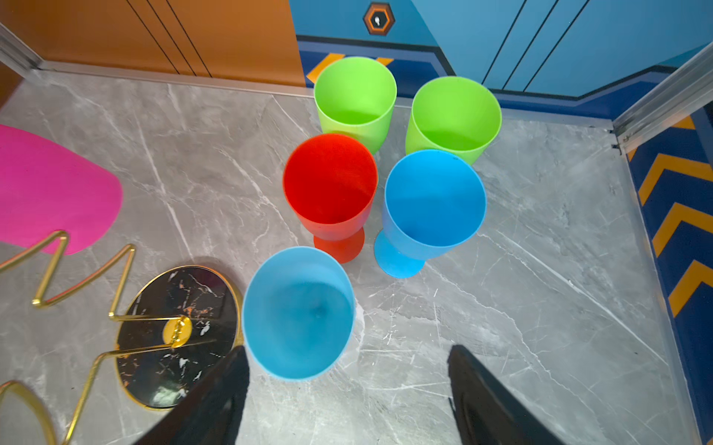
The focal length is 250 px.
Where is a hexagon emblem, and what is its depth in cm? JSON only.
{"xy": [380, 20], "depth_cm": 37.2}
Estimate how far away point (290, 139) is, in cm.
43.3
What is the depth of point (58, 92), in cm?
49.0
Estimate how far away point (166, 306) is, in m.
0.323
